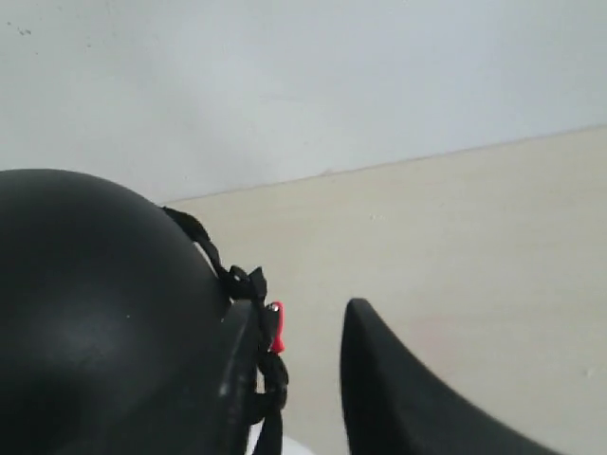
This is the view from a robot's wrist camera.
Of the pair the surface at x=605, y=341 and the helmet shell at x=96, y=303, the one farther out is the surface at x=605, y=341.
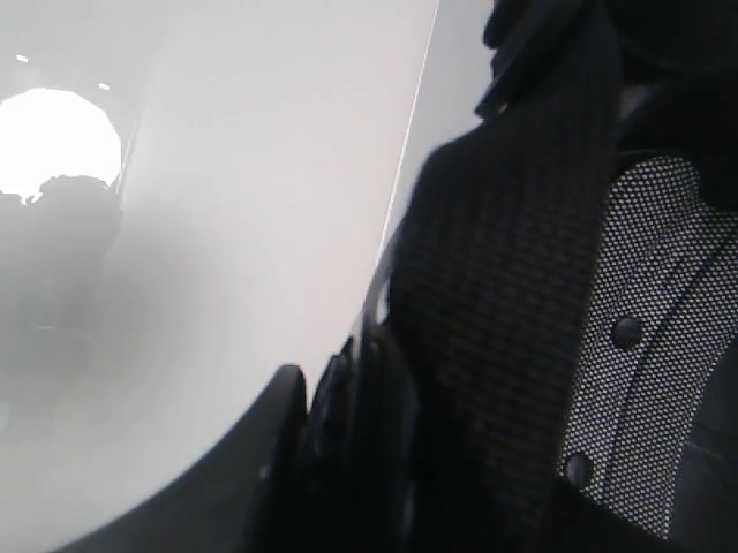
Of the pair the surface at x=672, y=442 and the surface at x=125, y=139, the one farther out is the surface at x=125, y=139.
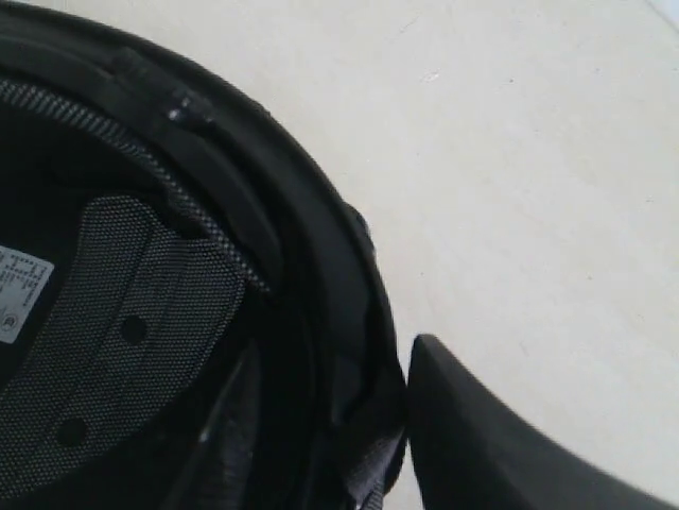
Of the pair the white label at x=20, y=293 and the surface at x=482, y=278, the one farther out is the surface at x=482, y=278.
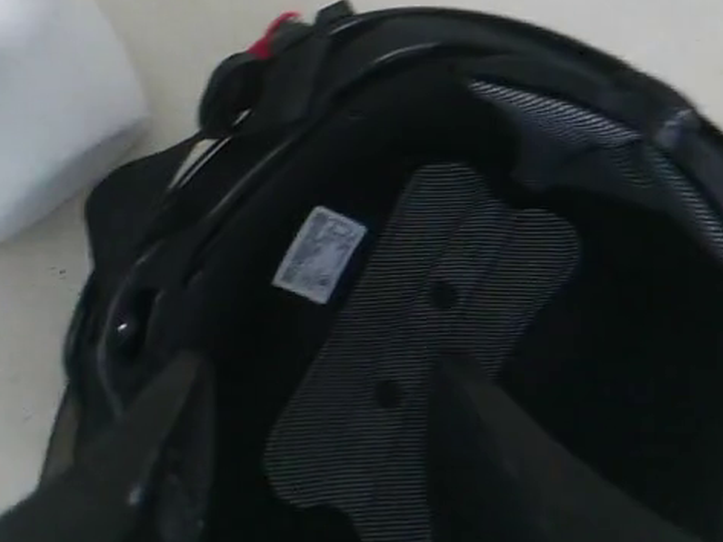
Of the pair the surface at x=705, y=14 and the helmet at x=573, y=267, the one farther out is the surface at x=705, y=14.
